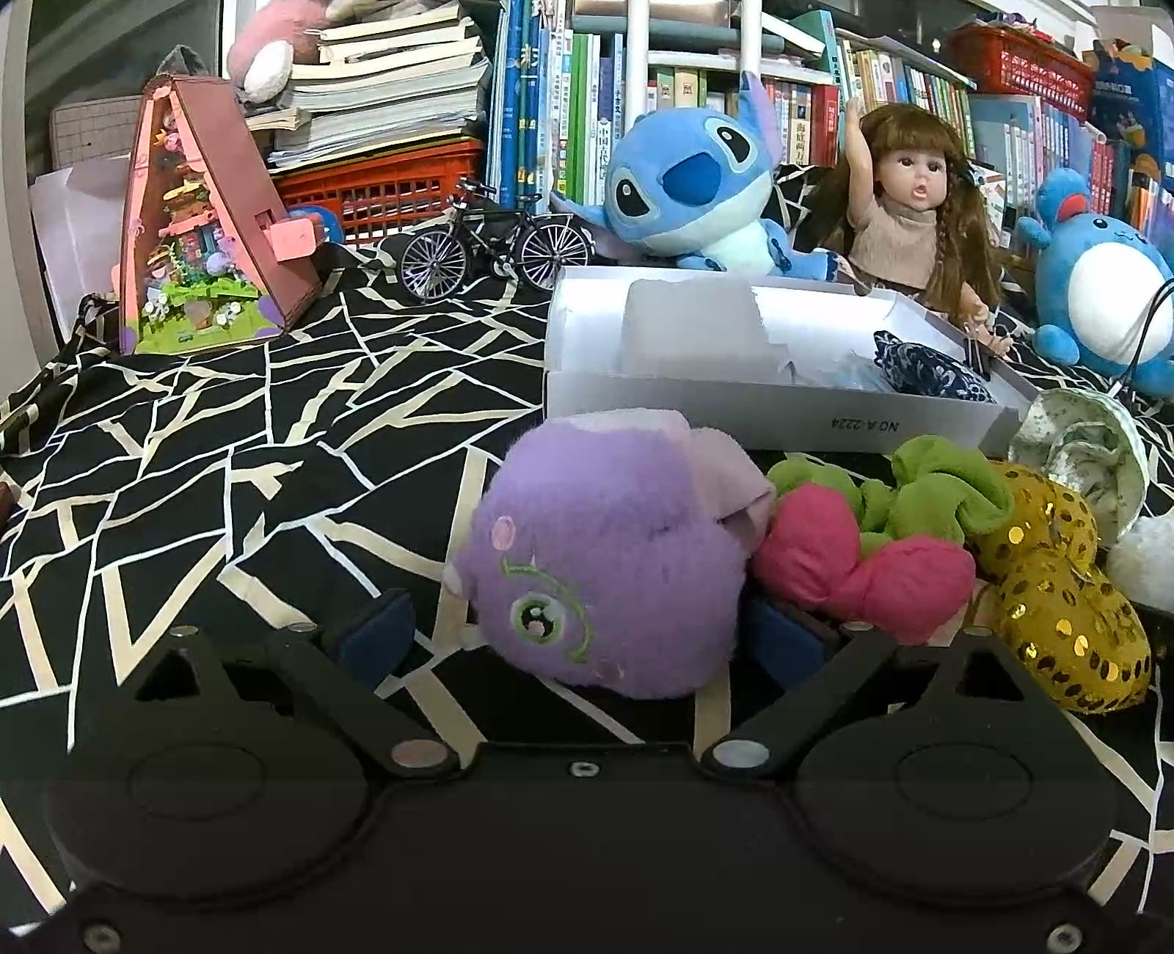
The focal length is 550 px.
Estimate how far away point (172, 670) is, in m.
0.067
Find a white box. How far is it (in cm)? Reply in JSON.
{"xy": [821, 323], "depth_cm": 40.3}
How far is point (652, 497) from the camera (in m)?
0.136
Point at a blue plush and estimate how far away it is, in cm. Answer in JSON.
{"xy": [690, 177], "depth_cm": 37.5}
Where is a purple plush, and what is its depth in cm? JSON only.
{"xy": [596, 571], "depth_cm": 13.1}
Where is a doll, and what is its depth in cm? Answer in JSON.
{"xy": [902, 207], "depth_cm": 40.5}
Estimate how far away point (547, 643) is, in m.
0.136
